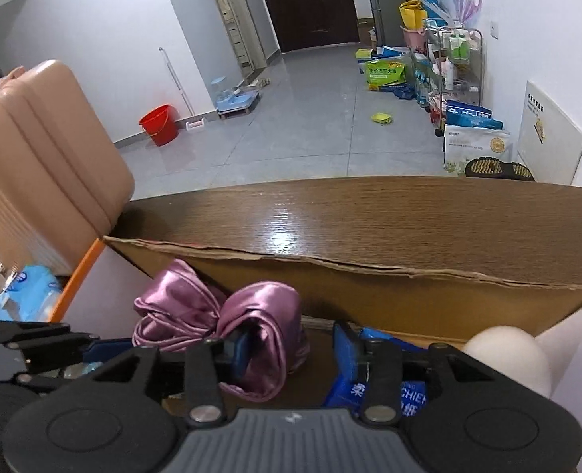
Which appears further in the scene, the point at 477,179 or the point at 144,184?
the point at 144,184

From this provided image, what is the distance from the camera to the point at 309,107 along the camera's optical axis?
2156mm

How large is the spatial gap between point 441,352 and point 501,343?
72 millimetres

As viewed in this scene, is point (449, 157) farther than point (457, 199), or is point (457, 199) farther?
point (449, 157)

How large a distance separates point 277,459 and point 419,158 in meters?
1.632

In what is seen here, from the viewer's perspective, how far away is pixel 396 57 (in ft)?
6.290

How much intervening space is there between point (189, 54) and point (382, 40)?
63.52 inches

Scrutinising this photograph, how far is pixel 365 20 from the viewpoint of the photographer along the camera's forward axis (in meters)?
3.166

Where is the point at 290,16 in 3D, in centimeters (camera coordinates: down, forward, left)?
(-308.1, 331.6, 2.1)

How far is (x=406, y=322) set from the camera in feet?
0.488

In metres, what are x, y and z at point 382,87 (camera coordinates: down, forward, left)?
(-1.198, 2.084, -0.723)

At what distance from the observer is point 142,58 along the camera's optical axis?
2.008 metres

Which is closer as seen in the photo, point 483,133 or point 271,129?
point 483,133

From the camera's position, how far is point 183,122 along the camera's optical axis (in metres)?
2.488

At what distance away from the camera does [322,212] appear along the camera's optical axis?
0.257 metres

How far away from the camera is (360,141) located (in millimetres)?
1678

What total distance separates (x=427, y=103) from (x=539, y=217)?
1.871 metres

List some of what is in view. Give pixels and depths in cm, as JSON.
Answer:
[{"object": "blue packet", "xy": [414, 394], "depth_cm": 11.8}]
